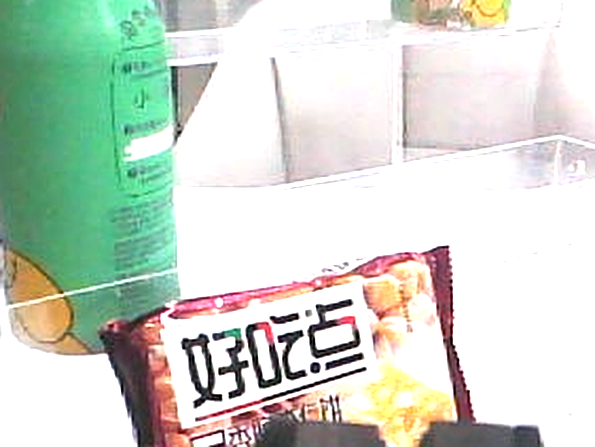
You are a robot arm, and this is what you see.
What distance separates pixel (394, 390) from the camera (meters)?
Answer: 0.391
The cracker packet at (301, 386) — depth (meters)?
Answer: 0.370
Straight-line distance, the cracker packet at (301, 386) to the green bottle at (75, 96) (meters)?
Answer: 0.126
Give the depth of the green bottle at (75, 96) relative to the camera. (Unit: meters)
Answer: 0.358
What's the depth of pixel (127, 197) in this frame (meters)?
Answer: 0.375
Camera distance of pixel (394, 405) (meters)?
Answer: 0.391
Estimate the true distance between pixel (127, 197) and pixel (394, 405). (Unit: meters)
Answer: 0.125
